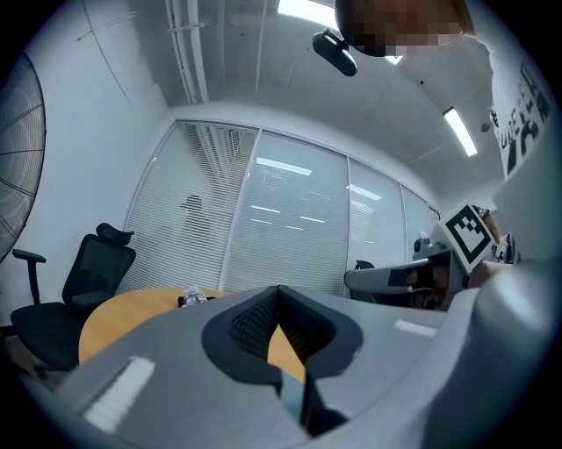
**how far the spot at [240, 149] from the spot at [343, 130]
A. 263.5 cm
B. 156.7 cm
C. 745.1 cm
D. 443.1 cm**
B.

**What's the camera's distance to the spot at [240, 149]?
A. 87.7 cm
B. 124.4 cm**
B.

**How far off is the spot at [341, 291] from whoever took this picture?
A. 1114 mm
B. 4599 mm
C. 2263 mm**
A.

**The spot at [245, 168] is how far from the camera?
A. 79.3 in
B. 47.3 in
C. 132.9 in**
B.

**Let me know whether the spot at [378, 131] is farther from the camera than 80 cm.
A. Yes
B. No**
A.

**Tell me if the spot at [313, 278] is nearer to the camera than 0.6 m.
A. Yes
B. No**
B.

